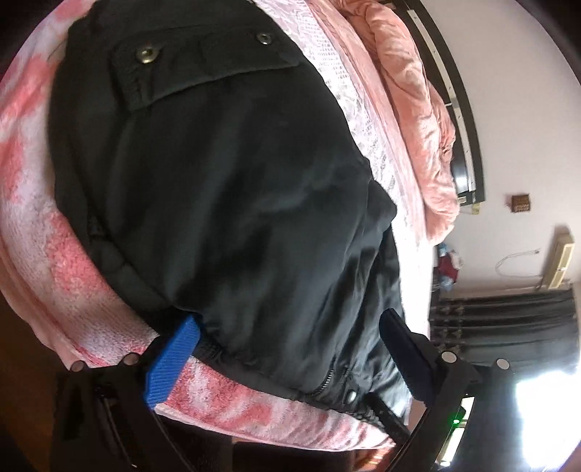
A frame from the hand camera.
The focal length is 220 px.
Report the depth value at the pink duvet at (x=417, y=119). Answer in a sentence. That's 69.4 cm.
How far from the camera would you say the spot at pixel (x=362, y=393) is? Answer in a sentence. It's 22.9 cm away.
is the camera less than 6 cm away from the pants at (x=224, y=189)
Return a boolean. False
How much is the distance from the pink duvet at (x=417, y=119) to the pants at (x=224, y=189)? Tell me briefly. Around 94.1 cm.
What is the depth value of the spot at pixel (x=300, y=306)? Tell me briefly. Roughly 12.9 cm.
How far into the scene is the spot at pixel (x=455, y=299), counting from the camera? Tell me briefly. 246.5 cm from the camera.
